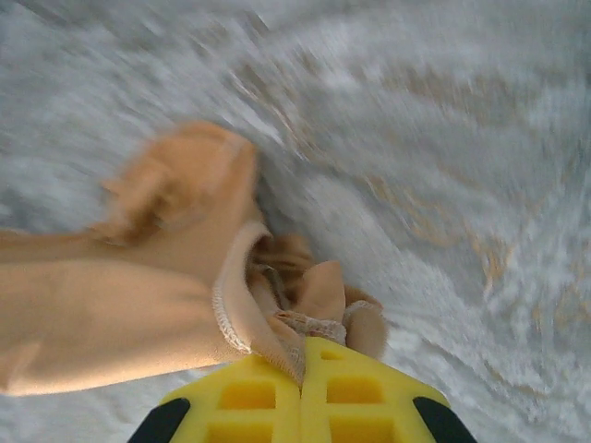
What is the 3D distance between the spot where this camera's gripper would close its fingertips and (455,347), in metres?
0.20

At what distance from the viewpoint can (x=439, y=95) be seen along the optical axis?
29.1 cm

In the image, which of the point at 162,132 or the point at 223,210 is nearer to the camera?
the point at 223,210

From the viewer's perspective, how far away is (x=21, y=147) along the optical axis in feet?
1.59

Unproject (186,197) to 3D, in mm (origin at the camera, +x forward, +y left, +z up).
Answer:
(343, 105, 24)

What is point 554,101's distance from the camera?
0.26 m

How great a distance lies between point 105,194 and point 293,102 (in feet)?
0.78

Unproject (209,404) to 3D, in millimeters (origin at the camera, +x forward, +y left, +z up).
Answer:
(63, 15, -32)

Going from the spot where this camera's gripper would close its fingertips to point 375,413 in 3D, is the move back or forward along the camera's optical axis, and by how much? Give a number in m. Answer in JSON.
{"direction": "back", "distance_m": 0.034}

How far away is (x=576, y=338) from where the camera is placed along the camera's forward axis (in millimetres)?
227

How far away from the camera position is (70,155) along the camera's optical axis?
0.45 metres

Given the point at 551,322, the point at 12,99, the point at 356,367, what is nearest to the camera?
the point at 356,367

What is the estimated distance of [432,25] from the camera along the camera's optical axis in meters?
0.30

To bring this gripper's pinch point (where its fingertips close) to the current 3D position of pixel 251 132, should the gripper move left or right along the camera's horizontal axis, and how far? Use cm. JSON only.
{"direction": "left", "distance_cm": 4.5}

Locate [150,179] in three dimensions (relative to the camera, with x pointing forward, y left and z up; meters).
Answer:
(0.354, 0.144, 0.042)

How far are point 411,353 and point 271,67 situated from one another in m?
0.29

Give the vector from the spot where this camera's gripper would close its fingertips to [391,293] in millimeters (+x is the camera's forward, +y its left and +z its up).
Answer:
(181, -71, -19)

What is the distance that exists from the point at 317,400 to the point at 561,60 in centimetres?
31.4

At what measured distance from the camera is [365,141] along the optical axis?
0.31 meters

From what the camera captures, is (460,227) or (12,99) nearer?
(460,227)

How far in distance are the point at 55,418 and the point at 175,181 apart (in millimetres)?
277

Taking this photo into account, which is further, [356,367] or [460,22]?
[460,22]

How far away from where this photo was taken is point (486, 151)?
26.9 centimetres

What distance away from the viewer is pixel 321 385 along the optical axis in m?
0.07

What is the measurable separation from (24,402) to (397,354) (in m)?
0.41

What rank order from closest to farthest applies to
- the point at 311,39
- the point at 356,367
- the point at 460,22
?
the point at 356,367
the point at 460,22
the point at 311,39

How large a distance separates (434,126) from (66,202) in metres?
0.42
